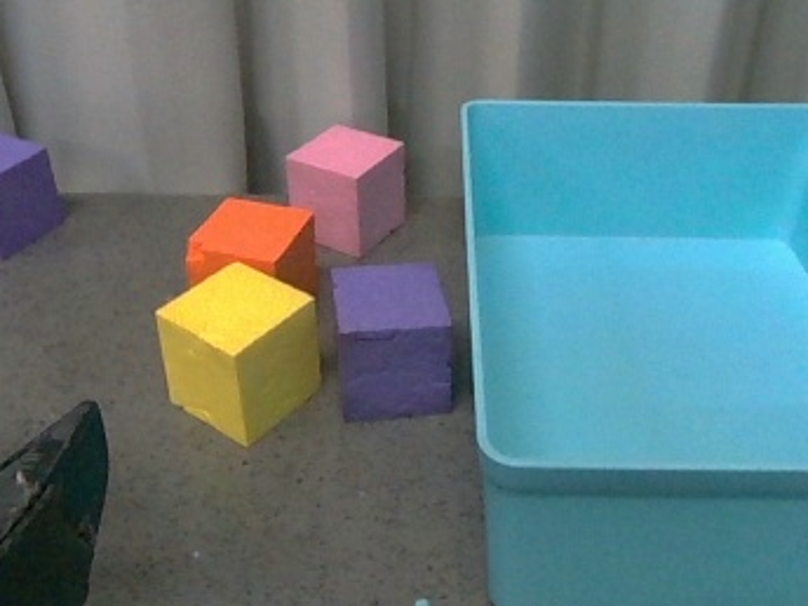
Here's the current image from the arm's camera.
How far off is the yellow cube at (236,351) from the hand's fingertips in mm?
around 369 mm

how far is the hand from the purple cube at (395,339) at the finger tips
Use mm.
around 378 mm

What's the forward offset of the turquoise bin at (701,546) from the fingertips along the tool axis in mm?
around 173 mm

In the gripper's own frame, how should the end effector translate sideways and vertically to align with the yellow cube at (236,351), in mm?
left by 87 mm, down by 215 mm

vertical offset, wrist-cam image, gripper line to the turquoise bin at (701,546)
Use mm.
down by 221 mm

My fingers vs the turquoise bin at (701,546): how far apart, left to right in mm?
right by 109 mm

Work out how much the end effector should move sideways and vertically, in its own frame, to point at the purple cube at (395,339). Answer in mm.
left by 9 mm, down by 222 mm

